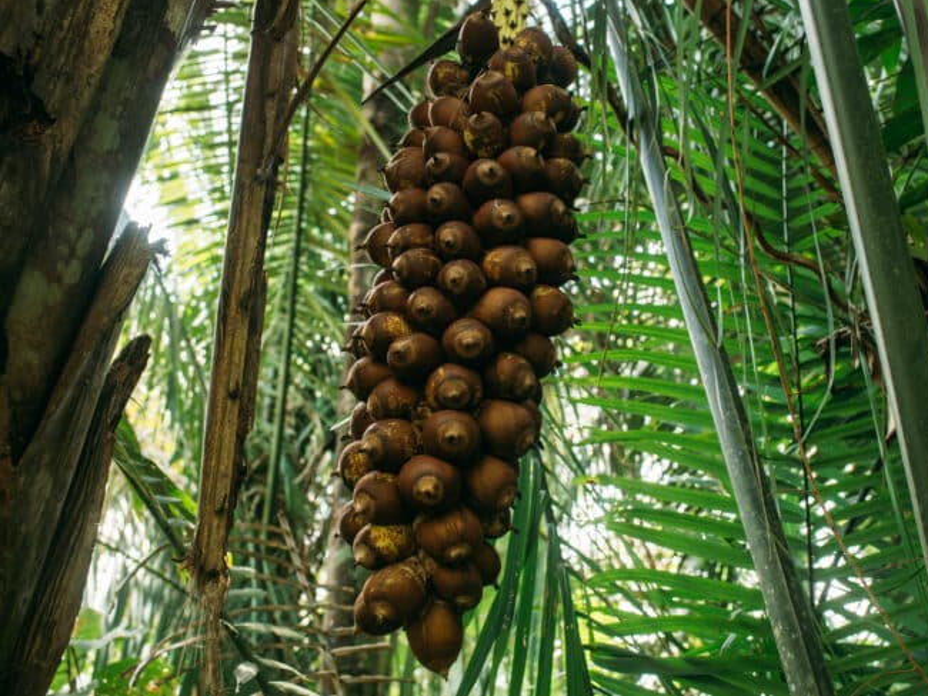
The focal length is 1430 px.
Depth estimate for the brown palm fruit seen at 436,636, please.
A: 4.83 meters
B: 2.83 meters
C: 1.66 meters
C
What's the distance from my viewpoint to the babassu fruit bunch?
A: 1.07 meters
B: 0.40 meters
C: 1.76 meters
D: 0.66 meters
C
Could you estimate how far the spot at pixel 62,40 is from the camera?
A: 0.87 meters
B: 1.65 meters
B
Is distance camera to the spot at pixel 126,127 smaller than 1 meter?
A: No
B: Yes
A
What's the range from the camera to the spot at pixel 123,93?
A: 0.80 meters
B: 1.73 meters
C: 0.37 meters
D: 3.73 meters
B
